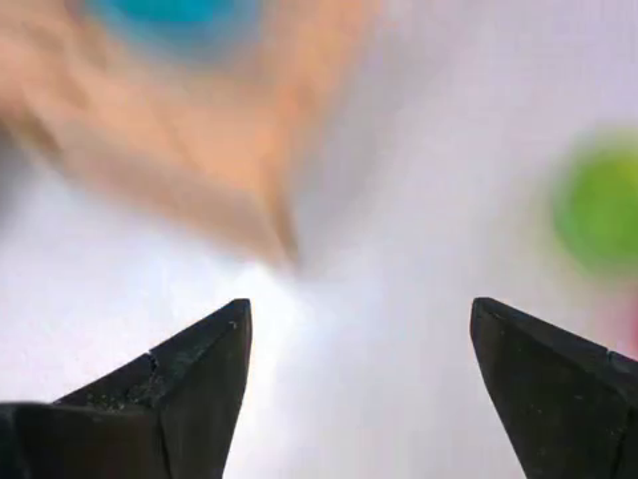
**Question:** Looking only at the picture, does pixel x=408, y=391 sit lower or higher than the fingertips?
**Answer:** lower

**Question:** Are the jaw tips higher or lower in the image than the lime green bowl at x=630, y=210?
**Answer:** lower

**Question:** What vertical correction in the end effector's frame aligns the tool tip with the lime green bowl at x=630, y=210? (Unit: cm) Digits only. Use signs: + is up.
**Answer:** -5.2

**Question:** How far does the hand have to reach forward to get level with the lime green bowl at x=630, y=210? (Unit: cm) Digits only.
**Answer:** 29.3

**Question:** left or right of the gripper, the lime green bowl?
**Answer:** right

